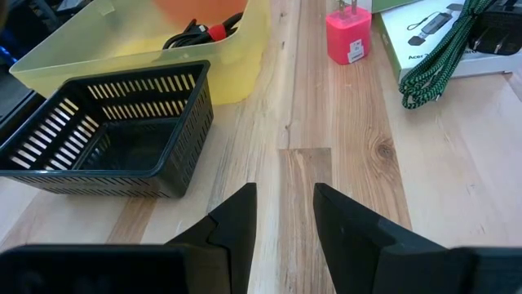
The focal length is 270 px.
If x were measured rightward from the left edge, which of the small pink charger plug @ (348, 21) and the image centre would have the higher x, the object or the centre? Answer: the object
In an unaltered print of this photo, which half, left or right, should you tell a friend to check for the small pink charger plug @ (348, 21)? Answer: right
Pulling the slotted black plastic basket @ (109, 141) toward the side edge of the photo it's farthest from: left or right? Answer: right
